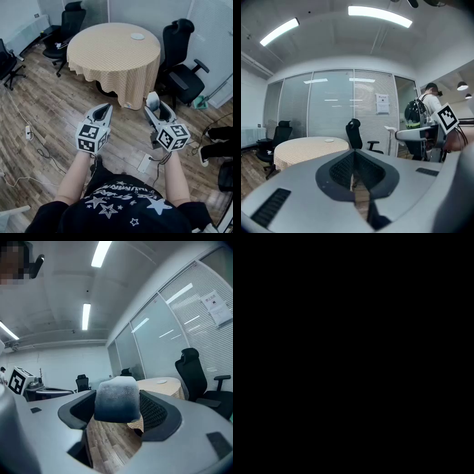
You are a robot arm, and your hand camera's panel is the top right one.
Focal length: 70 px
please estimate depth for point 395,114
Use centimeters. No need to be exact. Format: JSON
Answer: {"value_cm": 161}
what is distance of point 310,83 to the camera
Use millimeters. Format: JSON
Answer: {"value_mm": 1401}
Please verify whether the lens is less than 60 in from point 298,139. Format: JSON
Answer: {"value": true}
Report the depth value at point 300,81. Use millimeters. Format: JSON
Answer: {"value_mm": 1362}
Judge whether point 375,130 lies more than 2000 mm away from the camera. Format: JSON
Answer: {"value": false}
